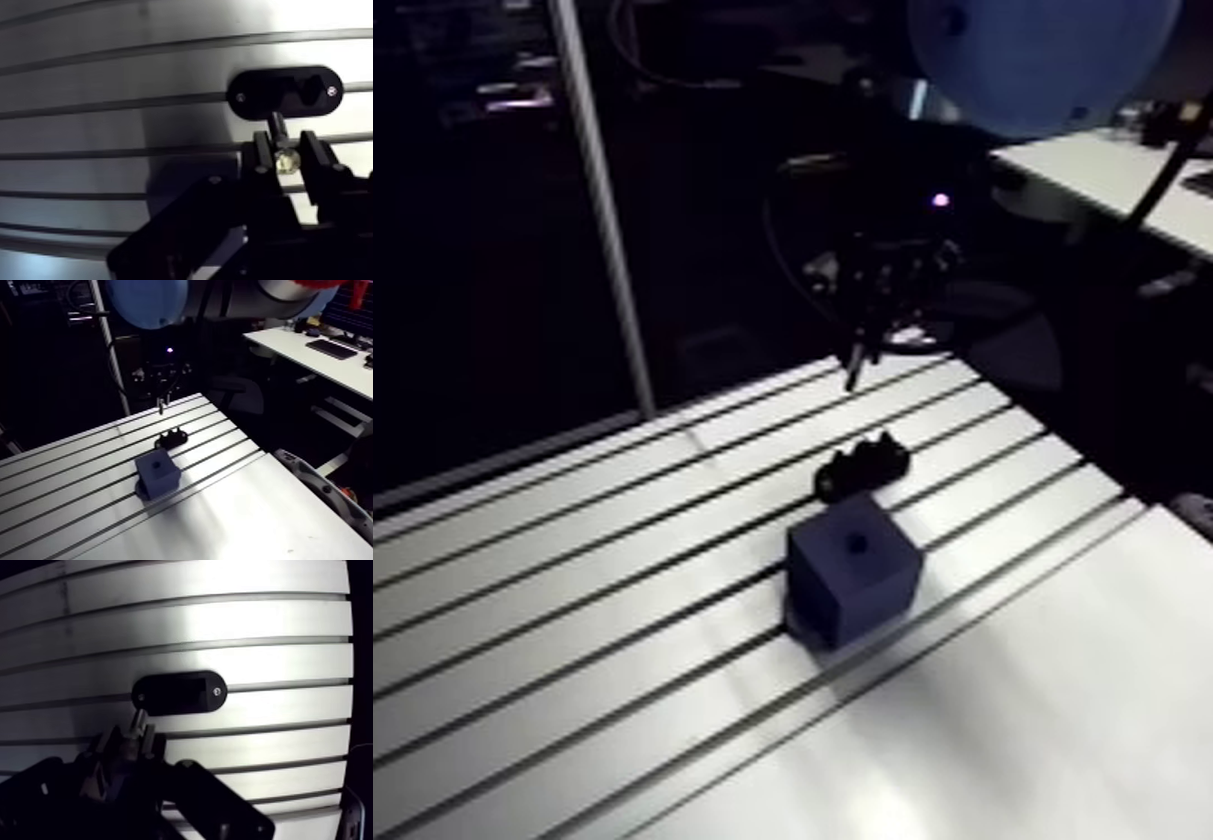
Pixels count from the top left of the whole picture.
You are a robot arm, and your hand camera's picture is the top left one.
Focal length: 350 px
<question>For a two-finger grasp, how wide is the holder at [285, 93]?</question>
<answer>4 cm</answer>
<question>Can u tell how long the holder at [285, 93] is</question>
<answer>11 cm</answer>
